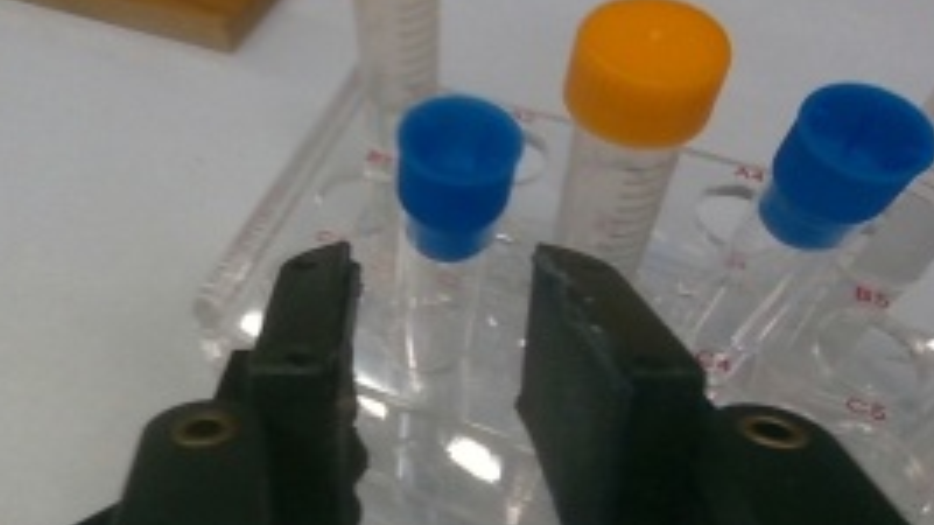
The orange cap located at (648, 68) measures 2.0 cm across.
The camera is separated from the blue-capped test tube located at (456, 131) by 10.1 cm.
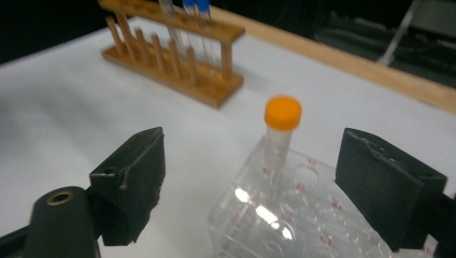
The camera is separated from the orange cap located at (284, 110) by 13.3 cm.
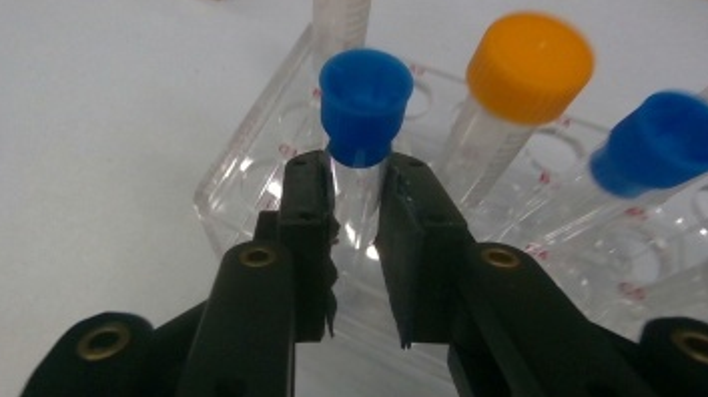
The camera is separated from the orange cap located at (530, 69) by 8.0 cm.
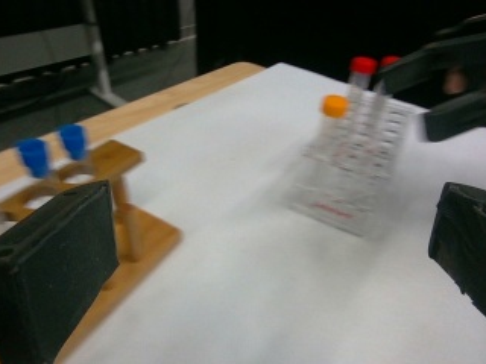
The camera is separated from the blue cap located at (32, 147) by 19.2 cm.
